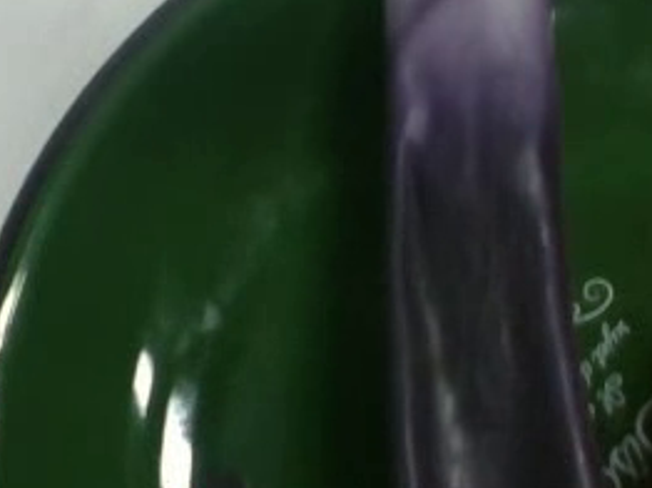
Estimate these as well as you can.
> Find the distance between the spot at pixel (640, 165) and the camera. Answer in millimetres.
Its depth is about 277 mm.
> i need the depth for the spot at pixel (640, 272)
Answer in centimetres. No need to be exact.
27 cm or so.
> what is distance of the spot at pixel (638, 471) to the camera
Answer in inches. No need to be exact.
The depth is 10 in.
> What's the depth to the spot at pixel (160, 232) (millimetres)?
That's 264 mm.
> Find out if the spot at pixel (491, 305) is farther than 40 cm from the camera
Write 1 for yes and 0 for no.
0
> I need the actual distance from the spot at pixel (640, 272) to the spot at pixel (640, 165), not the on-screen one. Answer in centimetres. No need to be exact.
About 2 cm.
